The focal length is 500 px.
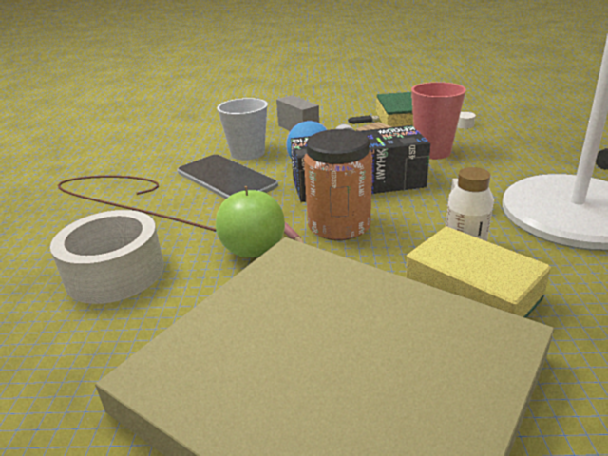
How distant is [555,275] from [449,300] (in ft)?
0.47

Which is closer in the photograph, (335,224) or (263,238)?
(263,238)

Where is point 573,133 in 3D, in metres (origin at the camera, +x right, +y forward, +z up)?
(0.429, 0.796, 0.150)

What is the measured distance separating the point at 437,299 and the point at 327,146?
0.19 meters

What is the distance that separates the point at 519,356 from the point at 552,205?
0.27 metres

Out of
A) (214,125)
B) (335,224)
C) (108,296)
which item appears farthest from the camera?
(214,125)

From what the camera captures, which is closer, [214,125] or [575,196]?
[575,196]

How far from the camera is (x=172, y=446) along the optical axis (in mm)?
323

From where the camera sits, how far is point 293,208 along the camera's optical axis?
2.070ft

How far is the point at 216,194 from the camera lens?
676 mm

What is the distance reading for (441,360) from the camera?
36.0cm

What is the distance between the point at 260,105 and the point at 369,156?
0.993 ft

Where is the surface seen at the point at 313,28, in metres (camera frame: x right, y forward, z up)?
(0.031, 1.724, 0.686)

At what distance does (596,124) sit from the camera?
52.2cm

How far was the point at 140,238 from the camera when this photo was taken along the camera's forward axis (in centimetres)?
49.4

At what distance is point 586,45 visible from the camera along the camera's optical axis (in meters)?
1.31

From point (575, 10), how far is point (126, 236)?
1.84 metres

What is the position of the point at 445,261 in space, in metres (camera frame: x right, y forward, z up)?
(0.128, 0.452, -0.031)

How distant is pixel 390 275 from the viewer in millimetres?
448

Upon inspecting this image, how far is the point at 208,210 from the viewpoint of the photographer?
25.12 inches

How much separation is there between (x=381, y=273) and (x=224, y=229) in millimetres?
165

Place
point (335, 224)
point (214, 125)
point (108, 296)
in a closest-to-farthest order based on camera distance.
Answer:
point (108, 296)
point (335, 224)
point (214, 125)

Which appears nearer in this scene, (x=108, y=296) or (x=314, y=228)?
(x=108, y=296)
